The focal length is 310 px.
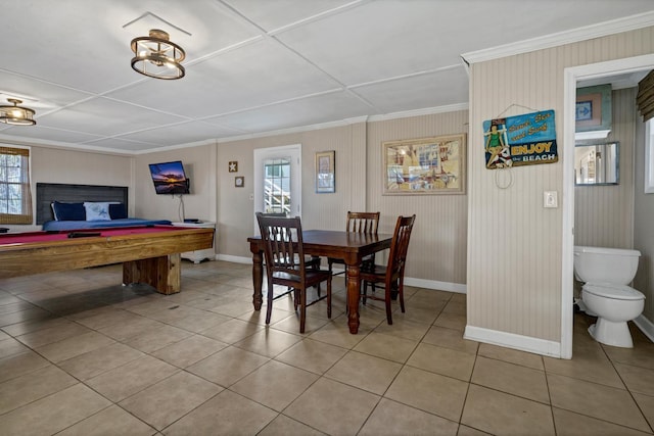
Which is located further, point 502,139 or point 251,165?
point 251,165

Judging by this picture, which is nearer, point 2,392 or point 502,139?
point 2,392

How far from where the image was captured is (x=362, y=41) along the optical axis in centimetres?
243

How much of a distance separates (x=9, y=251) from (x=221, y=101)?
2540mm

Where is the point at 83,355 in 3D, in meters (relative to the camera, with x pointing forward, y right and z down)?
(2.33, -1.84, 1.04)

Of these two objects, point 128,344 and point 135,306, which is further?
point 135,306

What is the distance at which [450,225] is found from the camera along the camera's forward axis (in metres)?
4.04

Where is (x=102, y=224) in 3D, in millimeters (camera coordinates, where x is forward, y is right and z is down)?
(5848, -4242, 116)

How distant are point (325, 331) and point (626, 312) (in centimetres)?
237

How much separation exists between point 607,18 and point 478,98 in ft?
2.88

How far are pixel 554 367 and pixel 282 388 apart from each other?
190cm

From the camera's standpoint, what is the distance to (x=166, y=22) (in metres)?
2.16

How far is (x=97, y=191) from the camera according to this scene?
693cm

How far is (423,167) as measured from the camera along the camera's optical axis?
418 cm

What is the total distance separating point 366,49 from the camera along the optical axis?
101 inches

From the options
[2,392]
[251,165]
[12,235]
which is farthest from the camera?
[251,165]

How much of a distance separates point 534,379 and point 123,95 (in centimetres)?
477

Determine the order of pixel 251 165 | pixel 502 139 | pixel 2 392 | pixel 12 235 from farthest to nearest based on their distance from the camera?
pixel 251 165
pixel 12 235
pixel 502 139
pixel 2 392

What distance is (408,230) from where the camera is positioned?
3.09 metres

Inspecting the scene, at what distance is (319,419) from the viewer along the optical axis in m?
1.65

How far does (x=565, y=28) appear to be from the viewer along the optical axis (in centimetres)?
221

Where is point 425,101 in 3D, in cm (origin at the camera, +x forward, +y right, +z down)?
(385, 123, -145)

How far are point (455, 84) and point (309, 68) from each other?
1.57 metres
